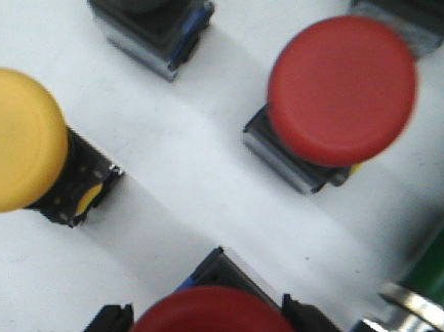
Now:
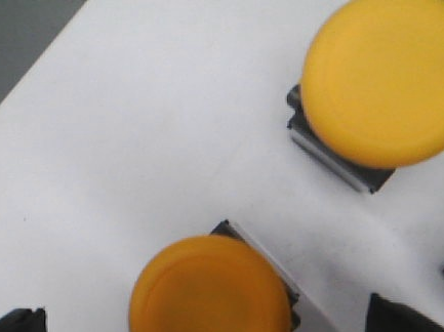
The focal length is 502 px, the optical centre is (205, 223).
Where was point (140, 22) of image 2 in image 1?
out of view
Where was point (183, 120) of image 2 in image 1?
[7, 33]
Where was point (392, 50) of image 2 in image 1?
out of view
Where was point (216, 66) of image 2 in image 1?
out of view
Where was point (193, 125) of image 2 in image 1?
[17, 36]
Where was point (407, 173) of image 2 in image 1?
[208, 62]
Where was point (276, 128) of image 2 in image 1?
[92, 31]
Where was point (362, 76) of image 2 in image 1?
out of view
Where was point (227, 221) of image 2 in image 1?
hidden
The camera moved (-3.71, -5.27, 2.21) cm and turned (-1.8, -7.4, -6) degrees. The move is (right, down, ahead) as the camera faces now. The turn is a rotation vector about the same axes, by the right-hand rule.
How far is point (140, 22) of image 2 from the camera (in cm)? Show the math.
Same point in image 1: out of view, so can't triangulate
Estimated depth ≈ 19.6 cm
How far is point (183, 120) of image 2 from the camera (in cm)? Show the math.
Same point in image 1: (7, 33)
Lens distortion: small
Without the rotation = (7, 33) rotated by (1.8, 7.4, 6) degrees = (97, 7)
Parallax in y = 7 - 120 = -113 px
Pixels from centre = 7 - 223 = -216 px
Depth = (focal length × move down - pixels from centre × move ahead) / parallax = (502 × (-5.27) - (-216) × 2.21) / (-113) = (-2645.54 - (-477.36)) / (-113) = -2168.18 / (-113) = 19.2 cm
